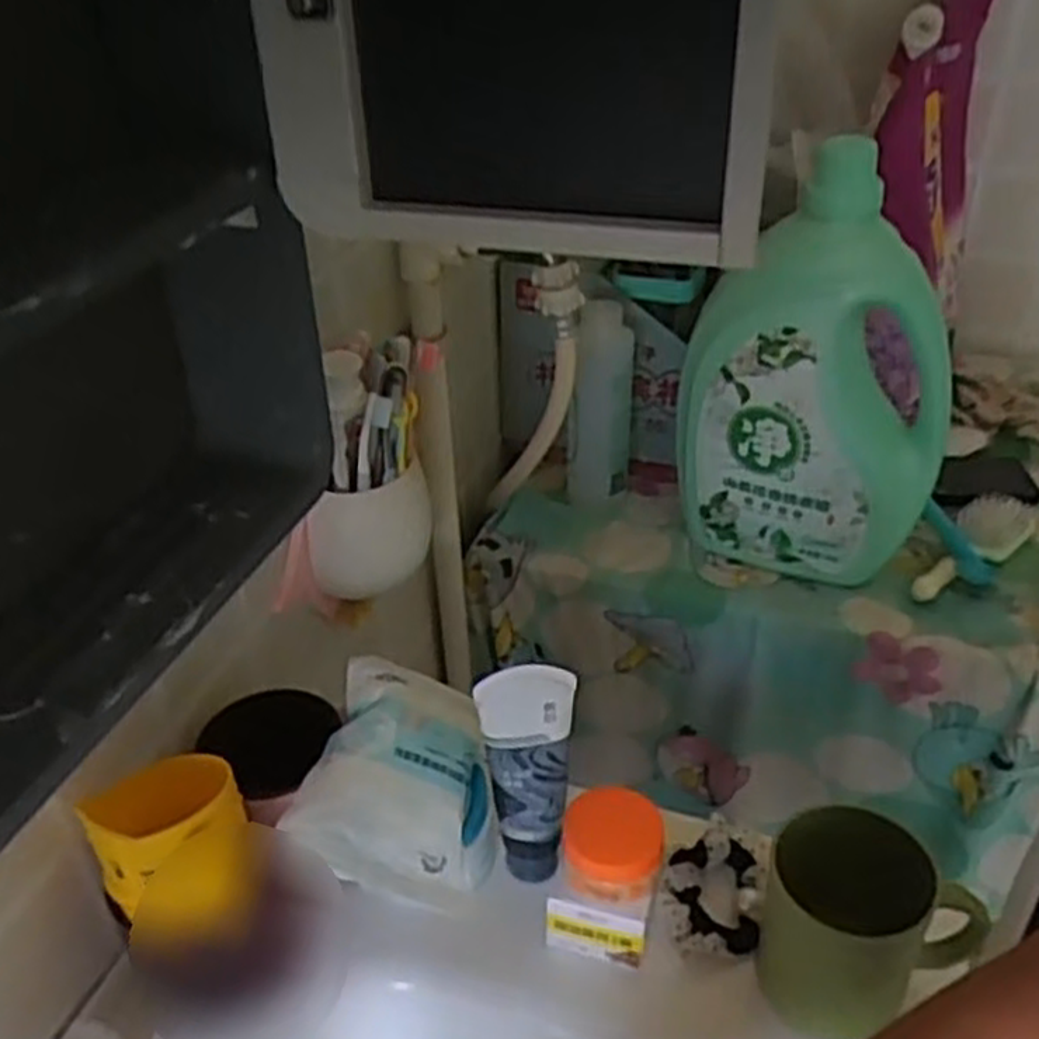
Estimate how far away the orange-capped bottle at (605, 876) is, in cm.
60.1
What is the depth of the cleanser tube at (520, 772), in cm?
60.5
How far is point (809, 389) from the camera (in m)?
0.807
